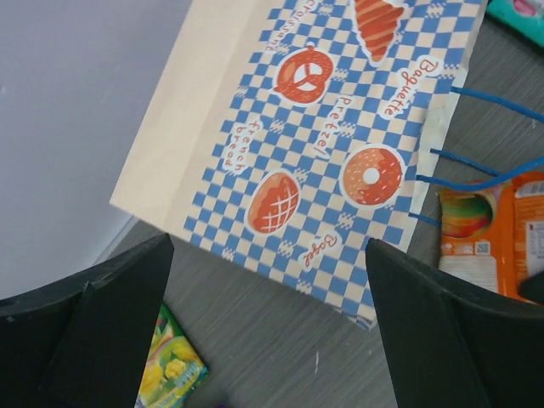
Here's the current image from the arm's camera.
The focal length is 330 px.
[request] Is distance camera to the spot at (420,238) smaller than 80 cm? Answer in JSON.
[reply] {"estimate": true}
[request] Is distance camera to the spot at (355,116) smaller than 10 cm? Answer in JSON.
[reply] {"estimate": false}
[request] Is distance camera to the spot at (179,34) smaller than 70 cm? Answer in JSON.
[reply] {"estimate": true}
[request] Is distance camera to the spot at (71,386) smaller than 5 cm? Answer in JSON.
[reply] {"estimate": false}
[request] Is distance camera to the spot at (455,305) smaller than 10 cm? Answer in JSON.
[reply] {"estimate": true}
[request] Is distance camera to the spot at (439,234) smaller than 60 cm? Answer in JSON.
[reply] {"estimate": true}
